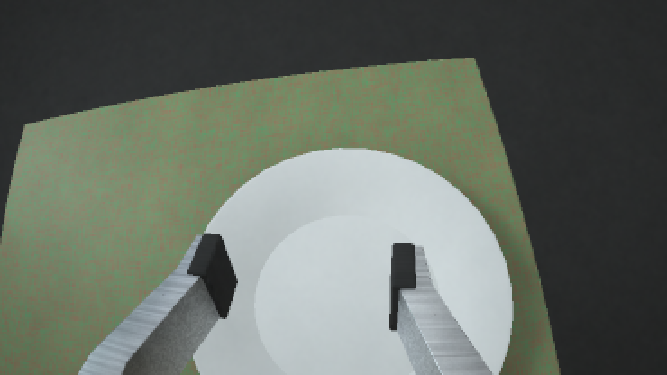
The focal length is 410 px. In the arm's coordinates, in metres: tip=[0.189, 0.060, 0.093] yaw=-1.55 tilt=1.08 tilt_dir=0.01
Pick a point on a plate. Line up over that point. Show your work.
Plate: pixel (330, 303)
Spot straight below the gripper: (343, 311)
Gap right in the image ≈ -0.010 m
Gap up in the image ≈ 0.005 m
Image right, in the arm's axes = (cos(yaw), sin(yaw)) = (cos(-1.55), sin(-1.55)) = (0.021, -1.000)
Image up, in the arm's axes = (-sin(yaw), cos(yaw)) = (1.000, 0.021)
Move = gap right × image right + gap up × image up = -0.010 × (0.021, -1.000) + 0.005 × (1.000, 0.021) = (0.005, 0.010) m
Target = tip + move = (0.189, 0.060) + (0.005, 0.010) = (0.194, 0.070) m
Length of the move = √(0.005² + 0.010²) = 0.011 m
Already lined up (within 0.02 m)? 0.011 < 0.02, so yes
